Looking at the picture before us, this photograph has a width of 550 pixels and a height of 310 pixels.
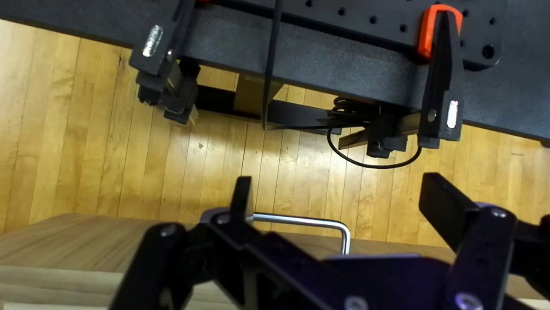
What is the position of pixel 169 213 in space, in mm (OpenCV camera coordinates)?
(-328, 189, 952)

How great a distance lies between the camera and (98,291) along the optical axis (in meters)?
0.180

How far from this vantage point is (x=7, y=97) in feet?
2.919

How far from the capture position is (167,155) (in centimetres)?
96.0

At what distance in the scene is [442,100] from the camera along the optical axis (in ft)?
0.699

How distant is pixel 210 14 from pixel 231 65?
4.1 cm

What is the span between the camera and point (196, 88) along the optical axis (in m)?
0.297

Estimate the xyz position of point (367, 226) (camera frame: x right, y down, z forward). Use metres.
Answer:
(0.304, 0.254, 1.065)

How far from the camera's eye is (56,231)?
24.6 cm

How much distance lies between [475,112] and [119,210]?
0.941 meters

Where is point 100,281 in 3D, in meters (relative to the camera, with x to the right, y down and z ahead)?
(-0.102, 0.075, 0.180)

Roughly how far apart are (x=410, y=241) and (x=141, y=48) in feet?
3.631

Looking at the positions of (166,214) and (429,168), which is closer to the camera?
(166,214)

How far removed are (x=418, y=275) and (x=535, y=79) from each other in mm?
286

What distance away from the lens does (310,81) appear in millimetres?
246

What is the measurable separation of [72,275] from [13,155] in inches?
37.45

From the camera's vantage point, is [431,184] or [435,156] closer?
[431,184]

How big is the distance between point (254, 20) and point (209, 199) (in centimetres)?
79.7

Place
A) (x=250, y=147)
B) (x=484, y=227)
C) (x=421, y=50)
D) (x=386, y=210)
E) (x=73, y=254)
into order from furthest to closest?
1. (x=386, y=210)
2. (x=250, y=147)
3. (x=421, y=50)
4. (x=73, y=254)
5. (x=484, y=227)

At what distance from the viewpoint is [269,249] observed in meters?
0.088

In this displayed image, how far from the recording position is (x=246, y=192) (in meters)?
0.134

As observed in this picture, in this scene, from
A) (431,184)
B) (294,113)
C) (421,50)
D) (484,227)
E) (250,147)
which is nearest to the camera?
(484,227)

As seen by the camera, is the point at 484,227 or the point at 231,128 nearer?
the point at 484,227
